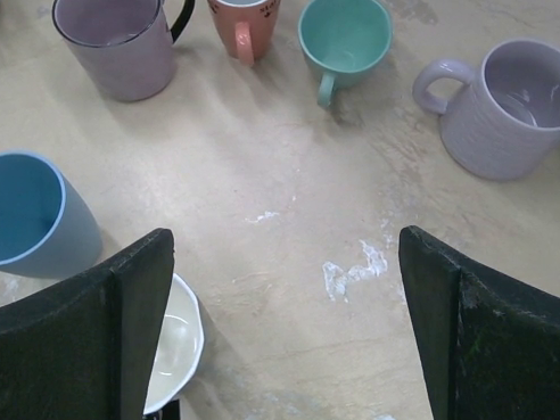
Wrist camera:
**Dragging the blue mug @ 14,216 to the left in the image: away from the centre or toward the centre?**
Away from the centre.

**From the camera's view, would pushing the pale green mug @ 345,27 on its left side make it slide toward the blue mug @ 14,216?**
No.

